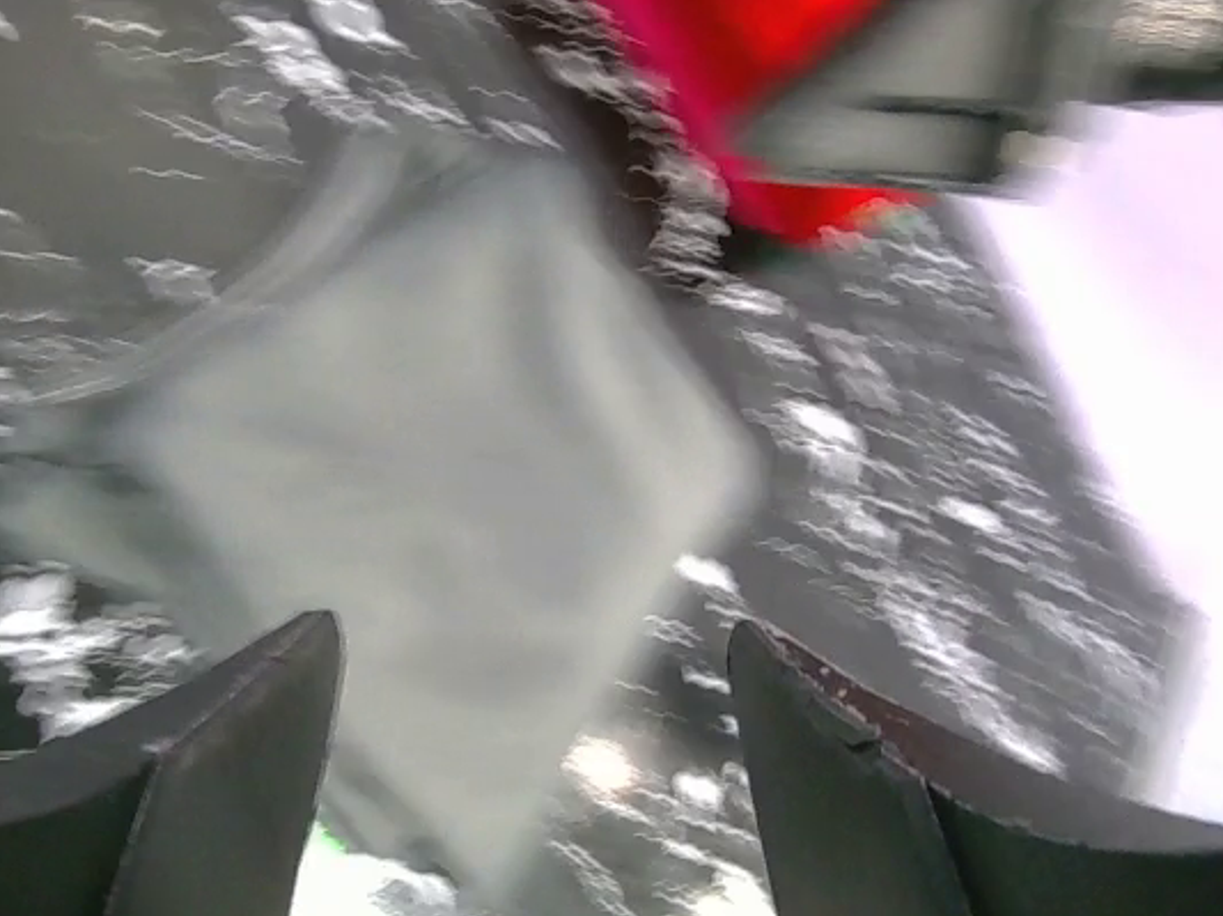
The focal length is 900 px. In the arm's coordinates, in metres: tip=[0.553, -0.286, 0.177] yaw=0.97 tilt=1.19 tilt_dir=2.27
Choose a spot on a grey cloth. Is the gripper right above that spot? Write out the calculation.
Grey cloth: at (441, 432)
Spot straight below the gripper: (247, 686)
Error right in the picture ≈ 0.059 m
Error up in the picture ≈ 0.094 m
Picture right, in the arm's axes = (cos(yaw), sin(yaw)) = (cos(0.97), sin(0.97)) = (0.565, 0.825)
Picture up, in the arm's axes = (-sin(yaw), cos(yaw)) = (-0.825, 0.565)
Move = error right × picture right + error up × picture up = 0.059 × (0.565, 0.825) + 0.094 × (-0.825, 0.565) = (-0.044, 0.102) m
Goal = tip + move = (0.553, -0.286) + (-0.044, 0.102) = (0.509, -0.184) m
Distance to move = √((-0.044)² + 0.102²) = 0.111 m
Lined up (within 0.02 m)? 0.111 ≥ 0.02, so no
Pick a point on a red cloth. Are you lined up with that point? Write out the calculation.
Red cloth: at (728, 35)
Spot straight below the gripper: (247, 686)
Error right in the picture ≈ 0.176 m
Error up in the picture ≈ 0.299 m
Picture right, in the arm's axes = (cos(yaw), sin(yaw)) = (cos(0.97), sin(0.97)) = (0.565, 0.825)
Picture up, in the arm's axes = (-sin(yaw), cos(yaw)) = (-0.825, 0.565)
Move = error right × picture right + error up × picture up = 0.176 × (0.565, 0.825) + 0.299 × (-0.825, 0.565) = (-0.147, 0.314) m
Goal = tip + move = (0.553, -0.286) + (-0.147, 0.314) = (0.406, 0.028) m
Distance to move = √((-0.147)² + 0.314²) = 0.347 m
Lined up (within 0.02 m)? 0.347 ≥ 0.02, so no
